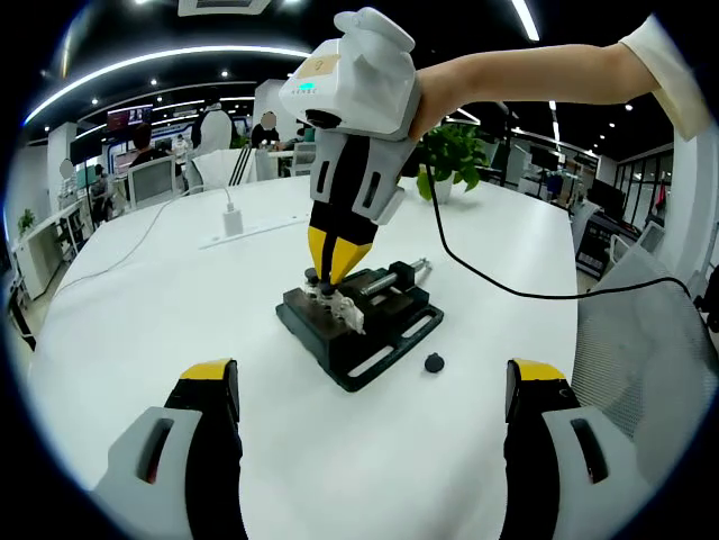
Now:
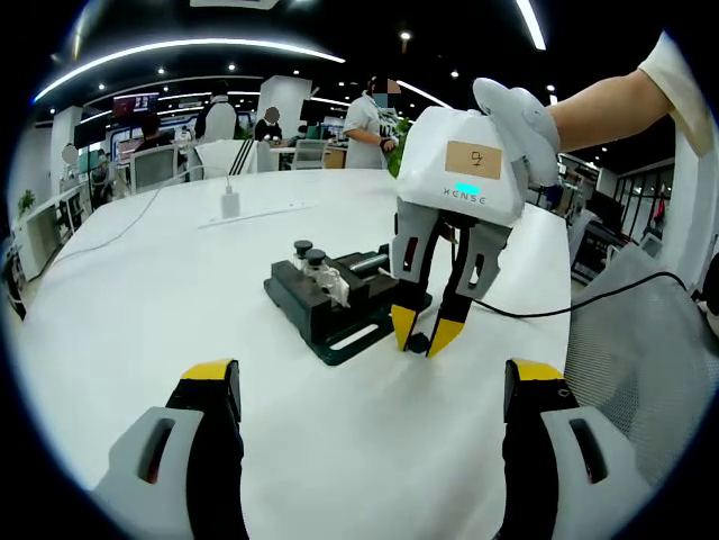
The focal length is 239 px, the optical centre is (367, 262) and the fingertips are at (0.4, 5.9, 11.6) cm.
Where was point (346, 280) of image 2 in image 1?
[360, 308]
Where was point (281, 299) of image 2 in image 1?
[296, 328]
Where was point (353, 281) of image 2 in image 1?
[367, 307]
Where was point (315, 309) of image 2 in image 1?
[332, 342]
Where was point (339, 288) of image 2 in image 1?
[354, 317]
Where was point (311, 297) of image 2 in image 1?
[328, 330]
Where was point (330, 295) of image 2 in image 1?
[346, 323]
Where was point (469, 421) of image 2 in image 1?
[475, 430]
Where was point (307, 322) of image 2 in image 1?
[325, 352]
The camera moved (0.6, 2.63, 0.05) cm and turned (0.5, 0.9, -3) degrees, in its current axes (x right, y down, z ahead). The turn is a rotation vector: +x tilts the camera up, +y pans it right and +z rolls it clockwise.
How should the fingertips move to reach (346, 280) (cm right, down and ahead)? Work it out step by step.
In image 1: (360, 308)
Lens distortion: small
Without the rotation = (360, 308) rotated by (-0.5, -0.9, 3) degrees = (354, 310)
Parallax in y = 310 − 280 = 30 px
Pixels from centre = 310 − 262 = 48 px
Depth = (focal length × move down − pixels from centre × move ahead) / parallax = (239 × 2.63 − 48 × 0.05) / 30 = (628.57 − 2.4) / 30 = 626.17 / 30 = 20.9 cm
Right of the camera = (x − centre x) × depth / focal length = (346 − 367) × 20.9 / 239 = -1.8 cm
Down from the camera = (y − centre y) × depth / focal length = (280 − 262) × 20.9 / 239 = 1.6 cm
From the fingertips = (right, down, depth) − fingertips = (-1.8, 1.6, 20.9) − (0.4, 5.9, 11.6) = (-2.2, -4.3, 9.3) cm
Between the fingers? no
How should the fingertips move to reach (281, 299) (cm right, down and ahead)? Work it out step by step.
In image 1: (296, 328)
Lens distortion: small
Without the rotation = (296, 328) rotated by (-0.5, -0.9, 3) degrees = (288, 327)
Parallax in y = 327 − 299 = 28 px
Pixels from centre = 327 − 262 = 65 px
Depth = (focal length × move down − pixels from centre × move ahead) / parallax = (239 × 2.63 − 65 × 0.05) / 28 = (628.57 − 3.25) / 28 = 625.32 / 28 = 22.3 cm
Right of the camera ≈ -8.6 cm
Down from the camera ≈ 3.7 cm
From the fingertips = (right, down, depth) − fingertips = (-8.6, 3.7, 22.3) − (0.4, 5.9, 11.6) = (-9.0, -2.2, 10.7) cm
Between the fingers? no
